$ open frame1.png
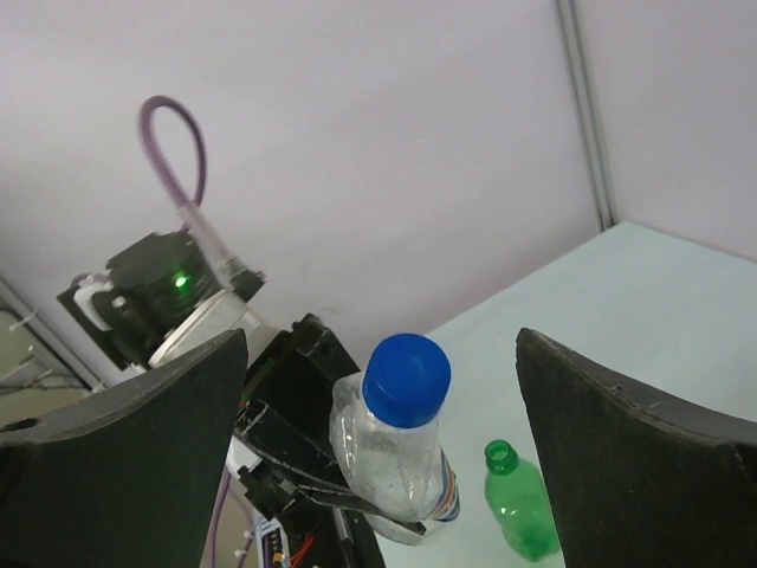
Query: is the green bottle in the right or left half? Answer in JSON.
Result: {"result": "right"}
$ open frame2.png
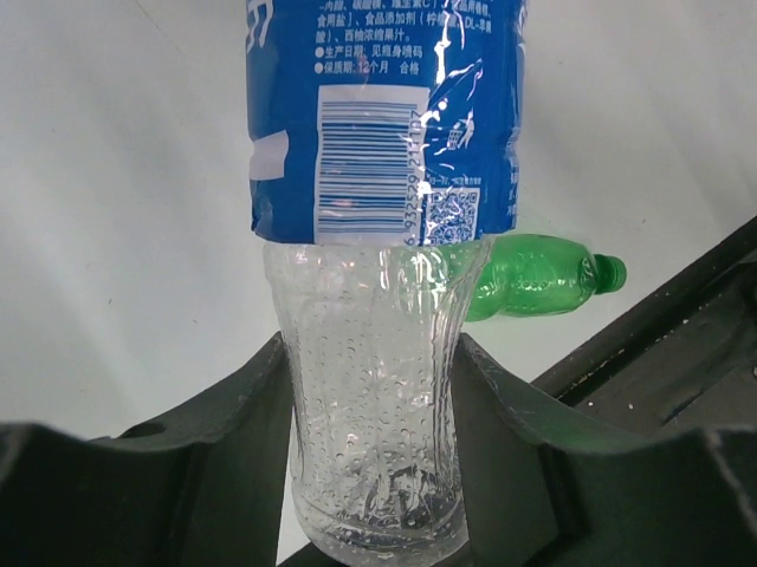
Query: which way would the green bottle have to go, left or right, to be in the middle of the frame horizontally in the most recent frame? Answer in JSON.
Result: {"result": "left"}
